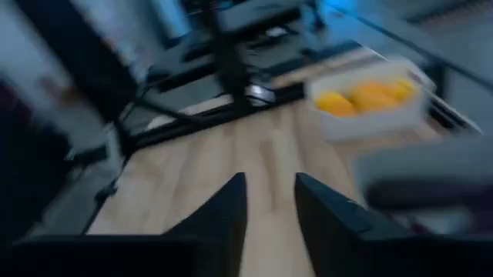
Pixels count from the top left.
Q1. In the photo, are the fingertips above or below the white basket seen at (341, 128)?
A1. below

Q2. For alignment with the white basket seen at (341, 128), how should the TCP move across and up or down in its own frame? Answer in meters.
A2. 0.160 to the right / 0.086 down

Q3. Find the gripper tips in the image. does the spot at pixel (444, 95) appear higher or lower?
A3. higher

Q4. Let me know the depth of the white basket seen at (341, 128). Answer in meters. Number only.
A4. 0.464

